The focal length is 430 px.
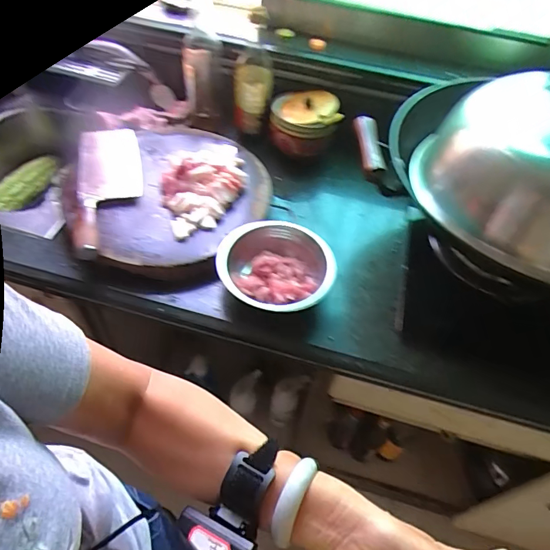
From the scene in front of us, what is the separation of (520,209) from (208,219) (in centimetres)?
44.8

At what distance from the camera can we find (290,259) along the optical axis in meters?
0.682

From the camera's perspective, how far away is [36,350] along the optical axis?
27.5cm

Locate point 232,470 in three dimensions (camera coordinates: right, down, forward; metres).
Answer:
(-0.034, 0.157, 0.341)

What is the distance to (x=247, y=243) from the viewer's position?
679 mm

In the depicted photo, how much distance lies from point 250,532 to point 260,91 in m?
0.711

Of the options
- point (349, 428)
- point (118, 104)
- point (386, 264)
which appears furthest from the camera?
point (349, 428)

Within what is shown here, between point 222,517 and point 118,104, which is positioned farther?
point 118,104

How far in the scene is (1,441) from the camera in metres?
0.238

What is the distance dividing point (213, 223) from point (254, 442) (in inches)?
15.89

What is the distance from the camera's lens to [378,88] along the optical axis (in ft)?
2.740

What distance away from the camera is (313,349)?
0.613 m

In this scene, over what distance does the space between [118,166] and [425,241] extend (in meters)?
0.575

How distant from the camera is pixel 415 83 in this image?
80.4 cm

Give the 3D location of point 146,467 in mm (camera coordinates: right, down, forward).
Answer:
(-110, 164, 364)

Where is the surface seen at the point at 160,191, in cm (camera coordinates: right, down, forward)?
(-19.5, -14.2, 72.2)

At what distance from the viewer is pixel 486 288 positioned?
69.1 cm

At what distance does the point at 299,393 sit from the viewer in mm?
1127

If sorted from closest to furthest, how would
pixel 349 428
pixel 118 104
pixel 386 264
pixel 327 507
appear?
pixel 327 507 < pixel 386 264 < pixel 118 104 < pixel 349 428

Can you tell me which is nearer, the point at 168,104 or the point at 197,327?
the point at 197,327

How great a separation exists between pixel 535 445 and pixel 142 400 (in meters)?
0.654

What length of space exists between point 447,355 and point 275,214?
1.169 feet

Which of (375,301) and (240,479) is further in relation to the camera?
(375,301)
